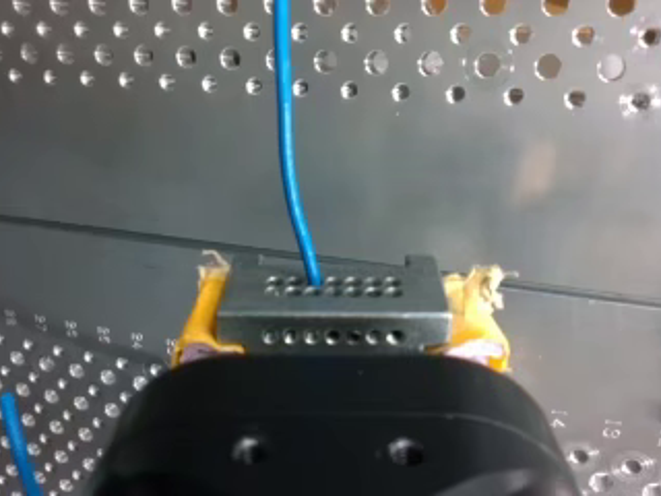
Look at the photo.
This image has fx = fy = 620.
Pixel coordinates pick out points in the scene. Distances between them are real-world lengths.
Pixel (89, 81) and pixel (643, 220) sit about 23.4 centimetres from each other.
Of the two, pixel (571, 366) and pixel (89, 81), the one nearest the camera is pixel (571, 366).
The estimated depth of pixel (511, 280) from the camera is 23.9 centimetres.
